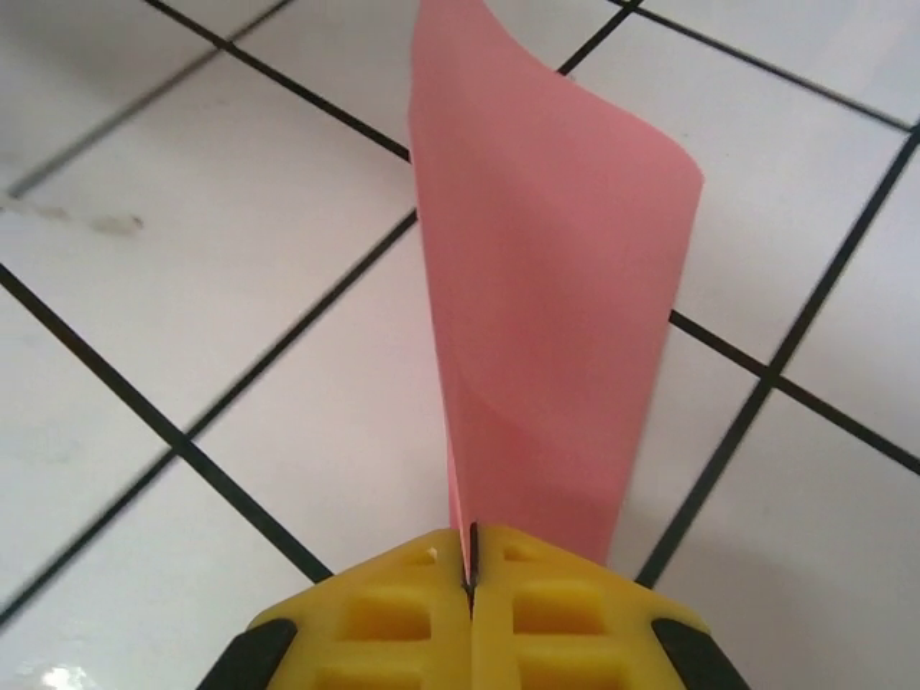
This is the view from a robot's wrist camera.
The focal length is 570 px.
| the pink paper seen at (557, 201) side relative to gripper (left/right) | right |
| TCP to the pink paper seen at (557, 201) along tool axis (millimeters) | 91 |
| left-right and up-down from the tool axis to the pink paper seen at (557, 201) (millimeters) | 25 right / 39 up |
